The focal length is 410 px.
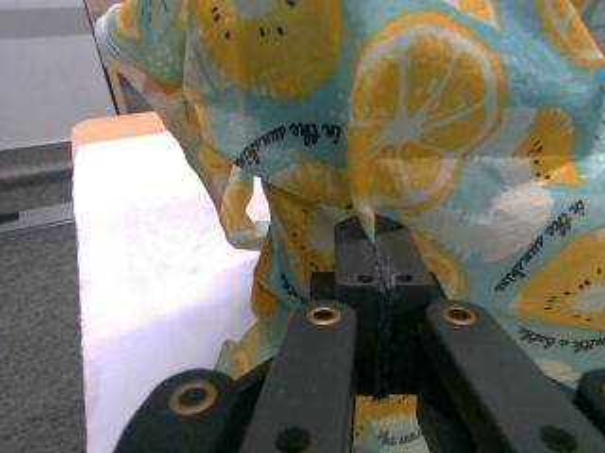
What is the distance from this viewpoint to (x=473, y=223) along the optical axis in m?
0.114

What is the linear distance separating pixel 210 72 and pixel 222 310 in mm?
218

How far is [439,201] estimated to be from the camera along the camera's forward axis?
0.360 feet

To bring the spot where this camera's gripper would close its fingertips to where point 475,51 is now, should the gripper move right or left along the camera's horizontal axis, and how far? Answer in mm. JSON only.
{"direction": "right", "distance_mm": 24}

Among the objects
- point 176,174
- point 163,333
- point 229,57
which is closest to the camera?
point 229,57

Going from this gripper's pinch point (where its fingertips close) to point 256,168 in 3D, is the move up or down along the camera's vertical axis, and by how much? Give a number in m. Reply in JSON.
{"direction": "up", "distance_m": 0.024}

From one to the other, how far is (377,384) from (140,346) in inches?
8.97

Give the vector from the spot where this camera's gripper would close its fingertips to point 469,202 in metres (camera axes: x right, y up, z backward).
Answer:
(0.032, 0.014, -0.002)

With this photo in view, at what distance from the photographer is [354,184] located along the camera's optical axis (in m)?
0.097

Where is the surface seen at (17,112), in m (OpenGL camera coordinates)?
(-0.879, 0.355, -1.314)

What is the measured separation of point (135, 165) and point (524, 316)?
0.390m

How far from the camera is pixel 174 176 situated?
1.361ft

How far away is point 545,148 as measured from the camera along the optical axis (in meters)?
0.127

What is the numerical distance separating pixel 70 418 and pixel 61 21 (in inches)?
42.00

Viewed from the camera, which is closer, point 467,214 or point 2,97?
point 467,214

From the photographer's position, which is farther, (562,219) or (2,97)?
(2,97)

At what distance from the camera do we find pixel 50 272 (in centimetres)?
110.8

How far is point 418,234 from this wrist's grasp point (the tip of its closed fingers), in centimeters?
1.8

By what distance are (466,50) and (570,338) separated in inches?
4.88

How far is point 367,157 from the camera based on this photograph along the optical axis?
0.321ft

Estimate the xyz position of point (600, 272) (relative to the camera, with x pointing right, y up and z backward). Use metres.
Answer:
(0.098, -0.015, -0.128)

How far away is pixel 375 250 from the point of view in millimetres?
92

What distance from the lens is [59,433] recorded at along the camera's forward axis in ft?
2.661

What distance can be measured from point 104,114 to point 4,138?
0.304 m

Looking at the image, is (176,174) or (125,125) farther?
(125,125)

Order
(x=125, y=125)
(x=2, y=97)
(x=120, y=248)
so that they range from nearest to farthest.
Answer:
(x=120, y=248), (x=125, y=125), (x=2, y=97)

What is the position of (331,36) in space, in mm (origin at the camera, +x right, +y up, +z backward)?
(8, 49, -105)
